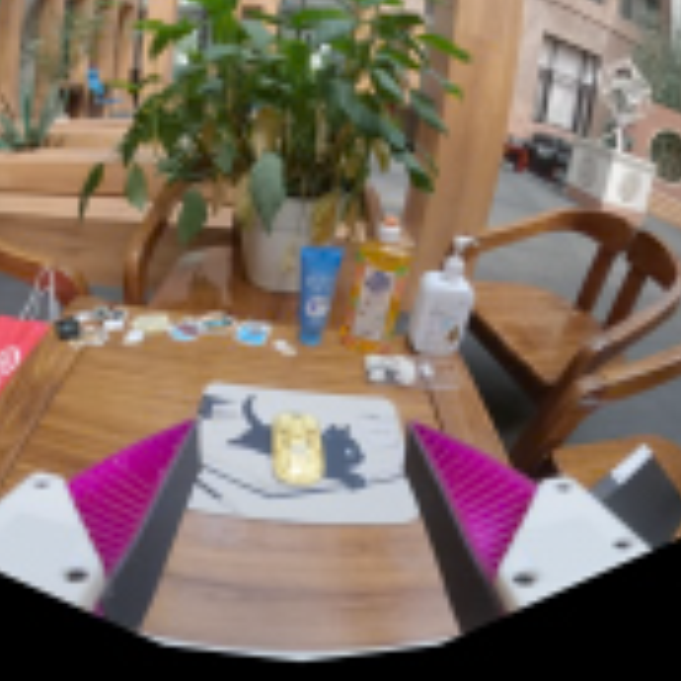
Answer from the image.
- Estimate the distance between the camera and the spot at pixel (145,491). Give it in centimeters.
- 11 cm
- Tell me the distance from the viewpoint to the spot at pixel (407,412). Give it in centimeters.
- 59 cm
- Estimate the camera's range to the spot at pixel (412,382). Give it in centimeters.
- 63 cm
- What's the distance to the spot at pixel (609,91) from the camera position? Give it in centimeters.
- 419 cm
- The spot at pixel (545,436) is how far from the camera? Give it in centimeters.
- 79 cm
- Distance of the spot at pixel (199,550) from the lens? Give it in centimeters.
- 37 cm
